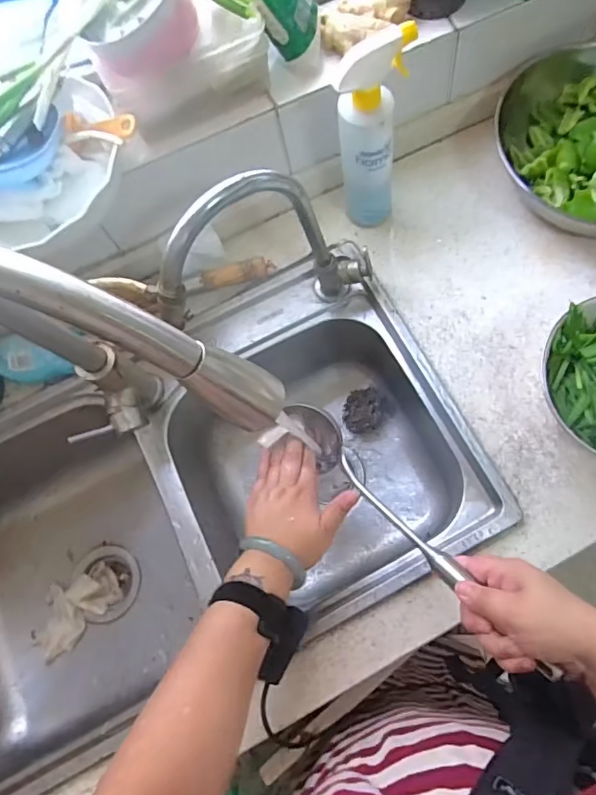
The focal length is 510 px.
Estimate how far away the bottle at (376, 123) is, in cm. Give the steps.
Opposite edges: (389, 25), (358, 226)
True size ≈ 24.5 cm
Size in pixels = √((389 − 358)² + (226 − 25)²) = 203 px
Depth = focal length × true size ÷ size in pixels = 510 × 24.5 ÷ 203 = 61.6 cm
